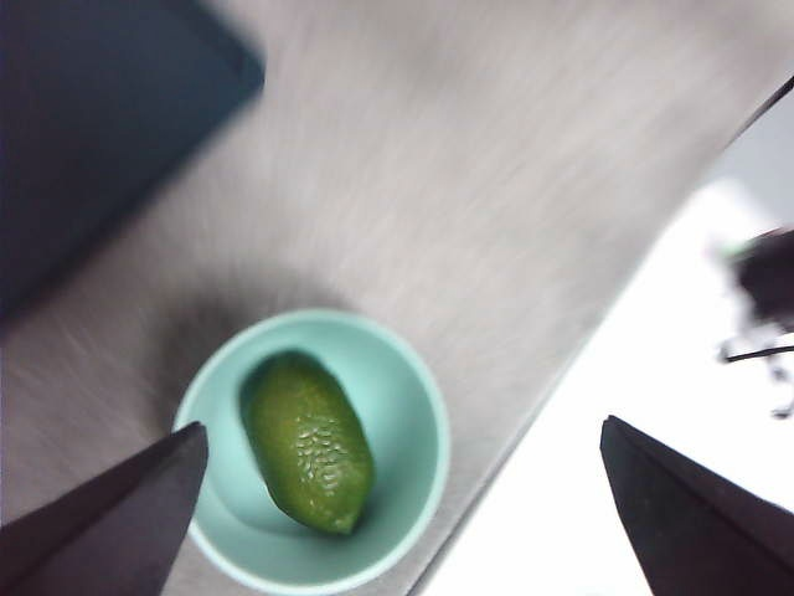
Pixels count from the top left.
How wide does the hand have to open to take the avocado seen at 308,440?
1.9 in
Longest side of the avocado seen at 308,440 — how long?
3.5 in
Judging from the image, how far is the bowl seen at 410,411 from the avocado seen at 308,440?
2.0 in
